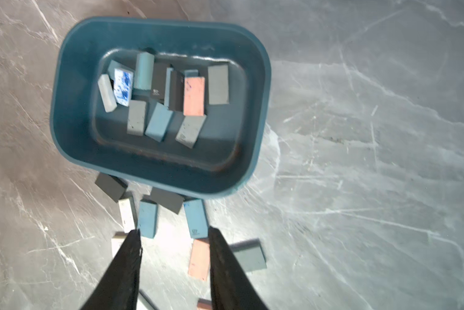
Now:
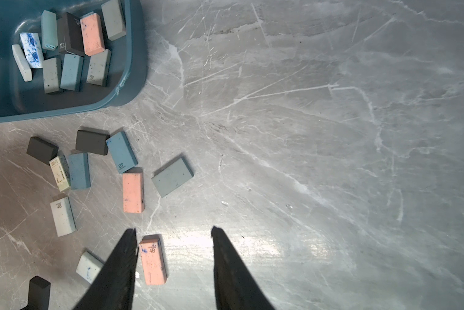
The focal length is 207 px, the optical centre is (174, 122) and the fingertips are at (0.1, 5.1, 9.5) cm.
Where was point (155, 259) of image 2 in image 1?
out of view
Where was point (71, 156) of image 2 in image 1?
[143, 204]
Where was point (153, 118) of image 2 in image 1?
[236, 195]
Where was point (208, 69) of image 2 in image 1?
[306, 170]
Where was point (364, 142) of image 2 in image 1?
[447, 295]
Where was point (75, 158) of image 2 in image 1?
[147, 207]
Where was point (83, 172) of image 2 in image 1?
[152, 222]
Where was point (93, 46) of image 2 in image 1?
[195, 111]
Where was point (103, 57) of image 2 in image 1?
[199, 122]
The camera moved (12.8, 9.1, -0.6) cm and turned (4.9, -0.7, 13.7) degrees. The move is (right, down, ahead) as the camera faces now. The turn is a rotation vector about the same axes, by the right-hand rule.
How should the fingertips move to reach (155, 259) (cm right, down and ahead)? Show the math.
In image 1: out of view, so can't triangulate
Depth by eye ≈ 24.2 cm
Right of the camera ≈ -2.2 cm
Down from the camera ≈ 15.0 cm
From the fingertips = (right, down, depth) − fingertips = (-2.2, 15.0, 24.2) − (0.1, 5.1, 9.5) = (-2.3, 9.9, 14.7) cm
Between the fingers? no
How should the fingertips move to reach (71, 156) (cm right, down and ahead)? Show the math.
In image 1: (143, 204)
Lens distortion: small
Without the rotation = (143, 204) rotated by (-4.9, 0.7, -13.7) degrees = (168, 230)
Disparity in x = 168 − 71 = 97 px
Pixels from centre = 168 − 174 = -6 px
Depth = (focal length × move right − pixels from centre × move ahead) / disparity = (207 × 12.8 − (-6) × (-0.6)) / 97 = (2649.6 − 3.6) / 97 = 2646 / 97 = 27.3 cm
Right of the camera ≈ -13.6 cm
Down from the camera ≈ 4.2 cm
From the fingertips = (right, down, depth) − fingertips = (-13.6, 4.2, 27.3) − (0.1, 5.1, 9.5) = (-13.7, -0.9, 17.8) cm
Between the fingers? no
